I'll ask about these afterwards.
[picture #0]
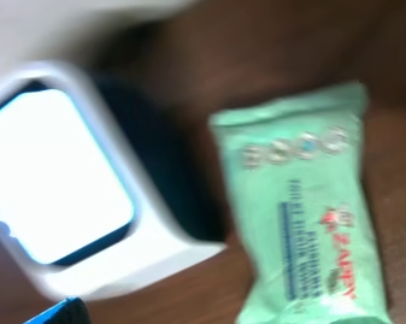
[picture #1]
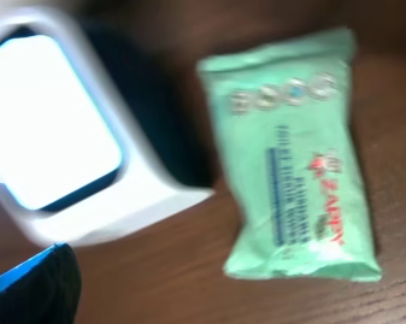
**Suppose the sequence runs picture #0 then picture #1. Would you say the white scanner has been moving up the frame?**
Yes.

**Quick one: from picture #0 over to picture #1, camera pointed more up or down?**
Down.

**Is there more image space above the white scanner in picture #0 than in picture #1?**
Yes.

